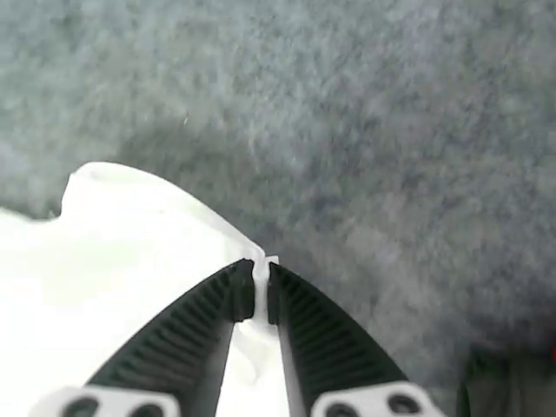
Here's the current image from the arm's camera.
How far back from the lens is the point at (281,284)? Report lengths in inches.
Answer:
Roughly 4.8 in.
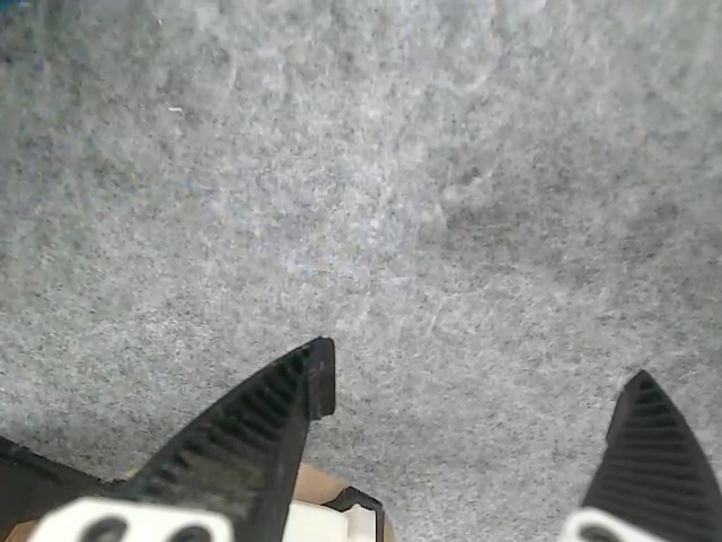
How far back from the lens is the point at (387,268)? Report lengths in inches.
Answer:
Roughly 6.6 in.
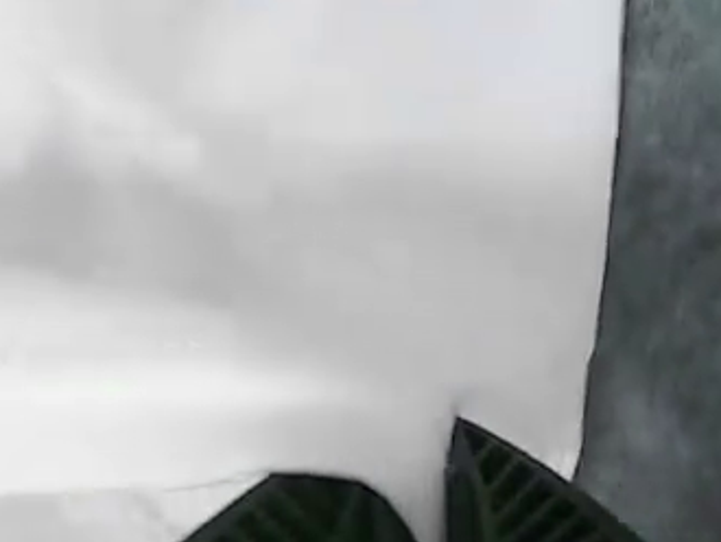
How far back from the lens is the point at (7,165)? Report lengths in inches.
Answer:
Roughly 7.3 in.
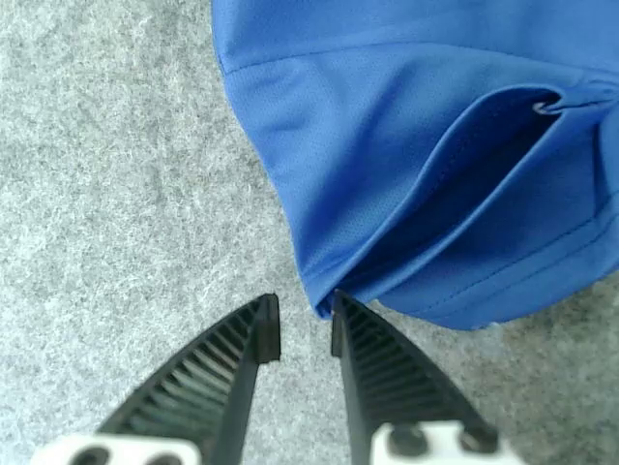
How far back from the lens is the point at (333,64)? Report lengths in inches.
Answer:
Roughly 6.0 in.
